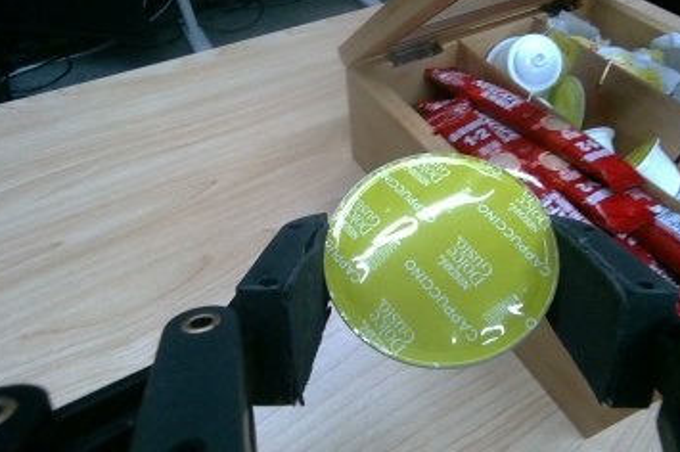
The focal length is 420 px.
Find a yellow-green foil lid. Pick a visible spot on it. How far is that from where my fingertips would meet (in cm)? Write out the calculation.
Where the fingertips would meet: at (430, 250), depth ≈ 11.4 cm
Yellow-green foil lid: at (441, 257), depth ≈ 8.3 cm
Forward = object depth − fingertip depth = 8.3 − 11.4 = -3.1 cm
Right of the fingertips ≈ 0.0 cm
Down from the fingertips ≈ 0.0 cm
Distance = √(forward² + right² + down²) = √((-3.1)² + 0.0² + 0.0²) = 3.1 cm
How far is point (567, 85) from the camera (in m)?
0.266
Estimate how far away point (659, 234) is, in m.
0.184
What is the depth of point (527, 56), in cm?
26.6
